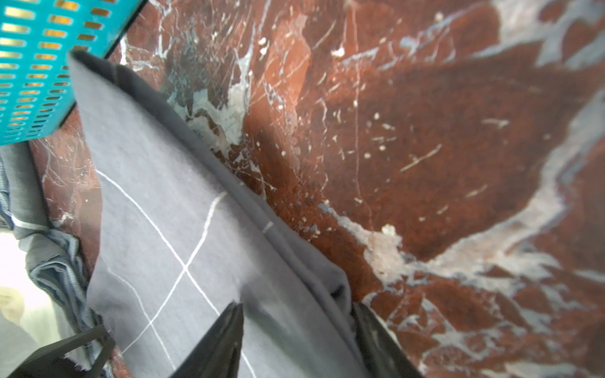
Would the teal basket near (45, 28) remain out ahead of the end effector after it moves 200 mm forward? Return a boolean. -> false
If the hand keeps moving straight where it points, how far until the fingertips are level with the grey cloth near (198, 248)? -> It's 26 mm.
If you want to line up with the teal basket, is it a left or a right move? -> The answer is left.
In this picture, the grey cloth near (198, 248) is left of the gripper or right? -> From what I can see, left.
